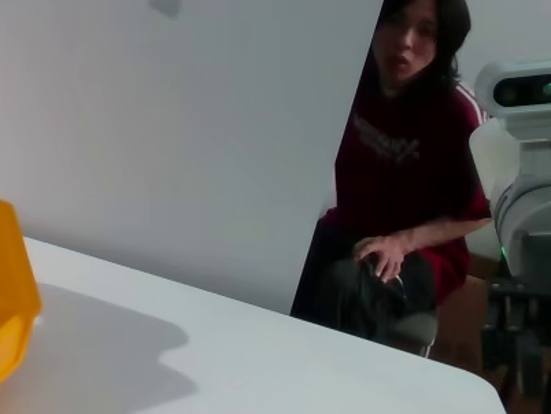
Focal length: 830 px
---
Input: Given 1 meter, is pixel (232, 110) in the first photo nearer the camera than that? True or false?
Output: true
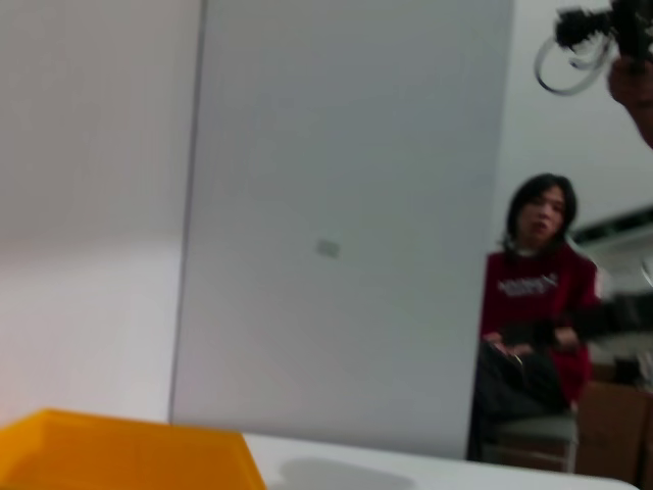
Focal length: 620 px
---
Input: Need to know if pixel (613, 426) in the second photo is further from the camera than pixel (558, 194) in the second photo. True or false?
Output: true
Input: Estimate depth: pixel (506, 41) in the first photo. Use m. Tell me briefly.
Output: Somewhere near 2.544 meters.
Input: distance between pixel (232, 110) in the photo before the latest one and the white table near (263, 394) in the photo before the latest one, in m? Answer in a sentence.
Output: I'd say 0.292 meters.
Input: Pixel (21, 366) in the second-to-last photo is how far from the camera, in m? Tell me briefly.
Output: Estimated at 0.566 meters.
